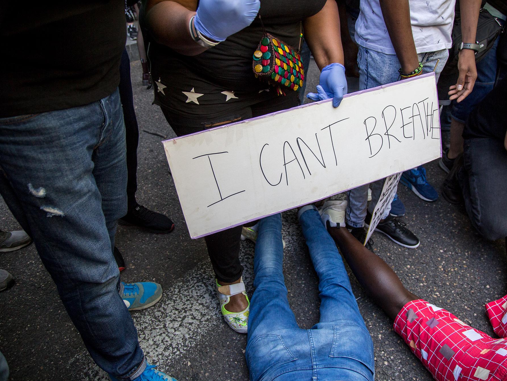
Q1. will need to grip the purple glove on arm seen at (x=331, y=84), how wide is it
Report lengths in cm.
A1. 10.4cm

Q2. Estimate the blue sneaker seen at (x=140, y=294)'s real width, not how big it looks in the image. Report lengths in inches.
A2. 4.3in

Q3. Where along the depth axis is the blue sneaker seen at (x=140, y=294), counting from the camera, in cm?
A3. 166.0cm

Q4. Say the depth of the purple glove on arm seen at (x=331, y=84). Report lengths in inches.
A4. 54.2in

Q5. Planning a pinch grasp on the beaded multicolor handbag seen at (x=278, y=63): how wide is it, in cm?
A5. 18.1cm

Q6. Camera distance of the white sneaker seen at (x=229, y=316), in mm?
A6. 1608mm

